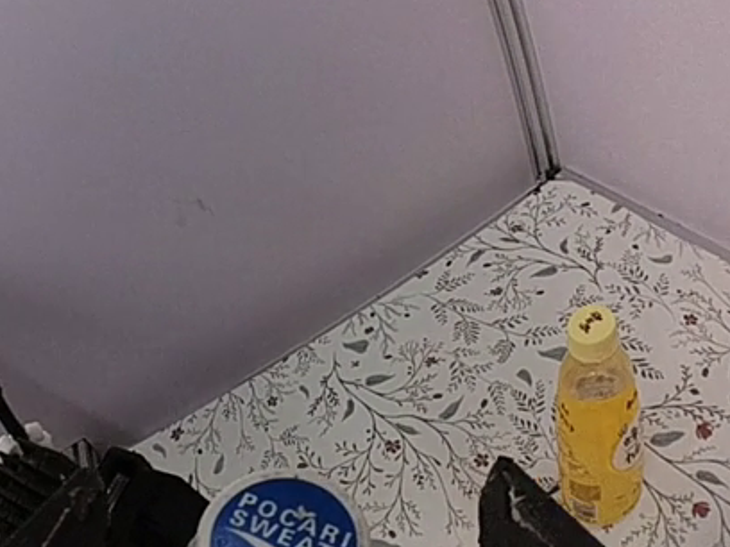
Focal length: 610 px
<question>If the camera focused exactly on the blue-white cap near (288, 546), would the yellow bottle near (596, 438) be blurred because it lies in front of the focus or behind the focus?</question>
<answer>behind the focus</answer>
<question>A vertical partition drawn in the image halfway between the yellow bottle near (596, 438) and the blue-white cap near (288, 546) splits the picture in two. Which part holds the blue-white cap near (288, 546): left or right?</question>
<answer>left</answer>
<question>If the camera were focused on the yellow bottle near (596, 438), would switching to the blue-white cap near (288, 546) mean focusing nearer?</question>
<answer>yes</answer>
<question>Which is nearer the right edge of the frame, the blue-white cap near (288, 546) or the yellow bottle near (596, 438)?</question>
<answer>the yellow bottle</answer>
